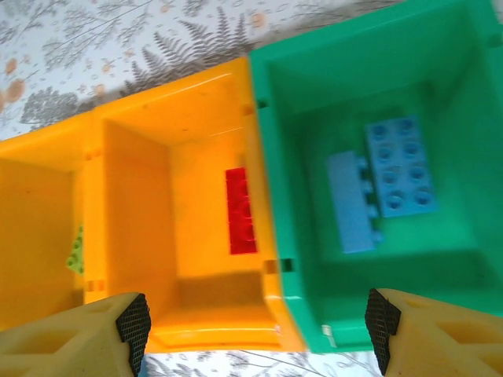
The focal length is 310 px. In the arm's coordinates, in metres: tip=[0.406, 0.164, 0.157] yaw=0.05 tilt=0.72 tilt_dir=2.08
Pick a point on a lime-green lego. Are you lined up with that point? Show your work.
Lime-green lego: pixel (74, 262)
Where the gripper would land, going straight down: (302, 283)
Gap right in the picture: about -0.216 m
Gap up in the picture: about 0.008 m
Picture right, in the arm's axes = (cos(yaw), sin(yaw)) = (cos(0.05), sin(0.05)) = (0.999, 0.050)
Picture up, in the arm's axes = (-sin(yaw), cos(yaw)) = (-0.050, 0.999)
Move = gap right * picture right + gap up * picture up = -0.216 * (0.999, 0.050) + 0.008 * (-0.050, 0.999) = (-0.216, -0.003) m
Goal = tip + move = (0.406, 0.164) + (-0.216, -0.003) = (0.190, 0.161) m
Distance to move = sqrt((-0.216)^2 + (-0.003)^2) = 0.216 m
Lined up (within 0.02 m)? 0.216 >= 0.02, so no
